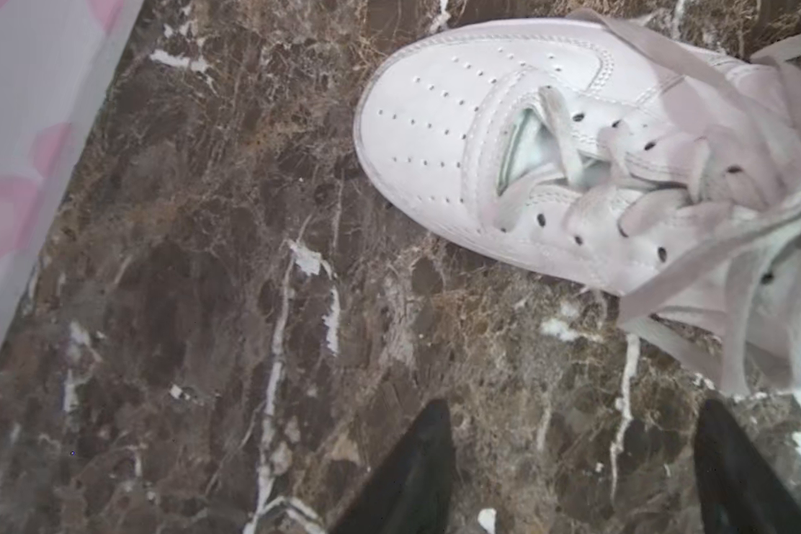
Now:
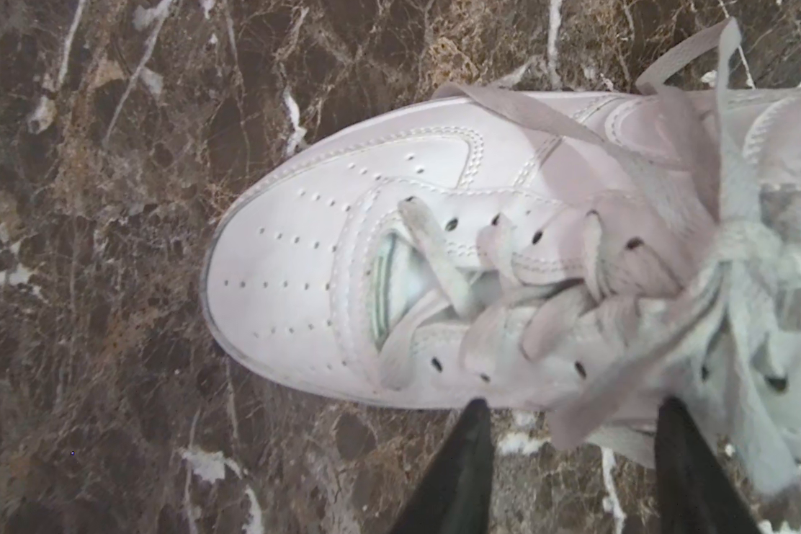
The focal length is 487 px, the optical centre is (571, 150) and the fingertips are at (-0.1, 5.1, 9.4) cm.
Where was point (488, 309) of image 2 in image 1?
[598, 187]
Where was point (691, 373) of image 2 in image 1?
[756, 274]
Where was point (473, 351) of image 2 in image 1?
[579, 214]
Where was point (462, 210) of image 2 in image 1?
[588, 109]
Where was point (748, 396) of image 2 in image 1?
out of view
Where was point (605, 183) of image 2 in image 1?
[717, 120]
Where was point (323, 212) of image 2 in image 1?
[471, 79]
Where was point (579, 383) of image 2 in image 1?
[657, 266]
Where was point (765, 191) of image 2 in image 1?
out of view
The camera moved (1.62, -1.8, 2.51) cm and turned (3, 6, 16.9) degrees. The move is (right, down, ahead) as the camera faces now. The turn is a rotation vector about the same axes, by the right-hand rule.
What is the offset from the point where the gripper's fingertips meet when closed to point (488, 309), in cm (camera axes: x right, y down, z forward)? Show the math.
Same point in image 1: (598, 187)
Lens distortion: small
Corrected for the turn = (598, 187) rotated by (-3, -6, -16.9) degrees = (561, 210)
Parallax in y = 210 − 309 = -99 px
Pixels from centre = 210 − 150 = 60 px
Depth = (focal length × move down − pixels from centre × move ahead) / parallax = (487 × (-1.8) − 60 × 2.51) / (-99) = (-876.6 − 150.6) / (-99) = -1027.2 / (-99) = 10.4 cm
Right of the camera ≈ -1.8 cm
Down from the camera ≈ 3.2 cm
Offset = (right, down, depth) − fingertips = (-1.8, 3.2, 10.4) − (-0.1, 5.1, 9.4) = (-1.7, -1.9, 1.0) cm
Between the fingers? no
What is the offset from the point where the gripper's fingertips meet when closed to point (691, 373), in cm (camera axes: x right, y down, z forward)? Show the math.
Same point in image 1: (756, 274)
Lens distortion: small
Corrected for the turn = (756, 274) rotated by (-3, -6, -16.9) degrees = (733, 245)
Parallax in y = 245 − 373 = -128 px
Pixels from centre = 245 − 150 = 95 px
Depth = (focal length × move down − pixels from centre × move ahead) / parallax = (487 × (-1.8) − 95 × 2.51) / (-128) = (-876.6 − 238.45) / (-128) = -1115.05 / (-128) = 8.7 cm
Right of the camera ≈ 2.2 cm
Down from the camera ≈ 3.8 cm
Offset = (right, down, depth) − fingertips = (2.2, 3.8, 8.7) − (-0.1, 5.1, 9.4) = (2.3, -1.3, -0.7) cm
Between the fingers? maybe
